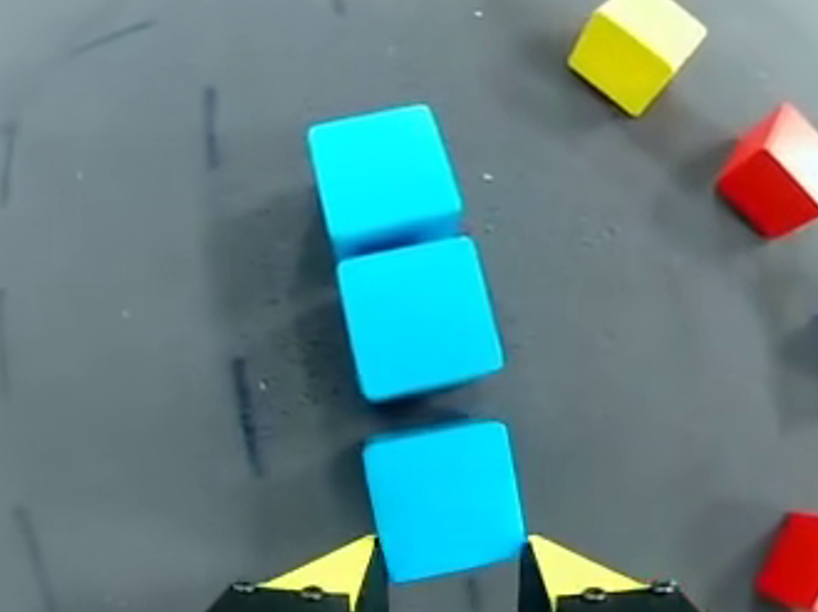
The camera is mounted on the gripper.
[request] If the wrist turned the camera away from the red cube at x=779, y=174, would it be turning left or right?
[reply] Left
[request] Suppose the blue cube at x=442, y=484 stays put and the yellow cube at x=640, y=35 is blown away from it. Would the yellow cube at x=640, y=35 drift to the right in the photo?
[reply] Yes
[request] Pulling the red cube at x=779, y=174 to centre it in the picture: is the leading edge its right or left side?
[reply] Left
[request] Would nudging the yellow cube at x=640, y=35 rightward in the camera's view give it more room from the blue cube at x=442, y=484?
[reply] Yes
